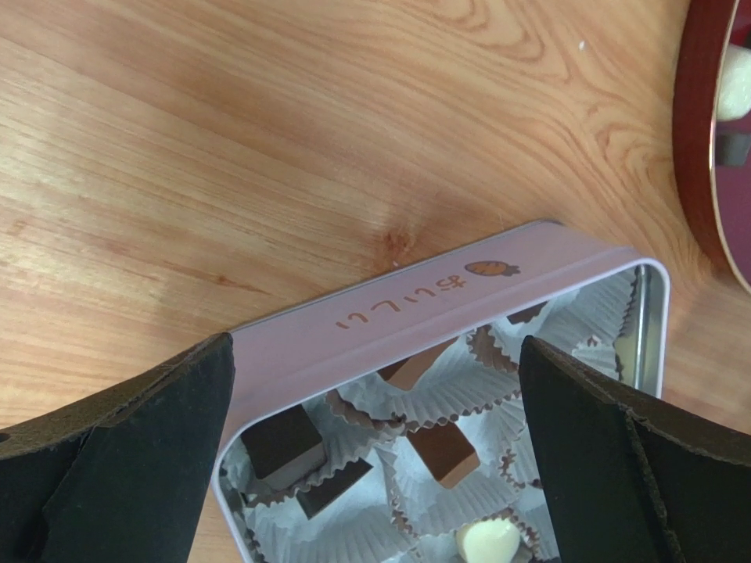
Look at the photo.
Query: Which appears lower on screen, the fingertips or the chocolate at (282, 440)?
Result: The chocolate at (282, 440) is lower in the picture.
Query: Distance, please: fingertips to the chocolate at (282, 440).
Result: Distance from the claw tips to the chocolate at (282, 440) is estimated at 6.9 cm.
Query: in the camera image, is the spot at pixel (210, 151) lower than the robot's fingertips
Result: No.
